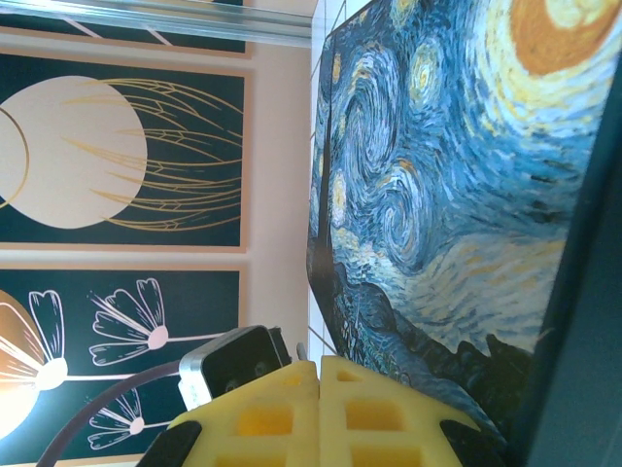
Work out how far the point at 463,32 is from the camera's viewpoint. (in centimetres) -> roughly 6.9 centimetres
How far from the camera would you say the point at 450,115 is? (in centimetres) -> roughly 7.3 centimetres
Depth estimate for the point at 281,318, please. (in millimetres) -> roughly 683 millimetres
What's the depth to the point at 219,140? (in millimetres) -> roughly 675 millimetres
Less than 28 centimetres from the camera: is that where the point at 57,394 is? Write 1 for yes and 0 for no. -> 0
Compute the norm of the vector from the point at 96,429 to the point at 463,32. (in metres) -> roughly 0.758 metres
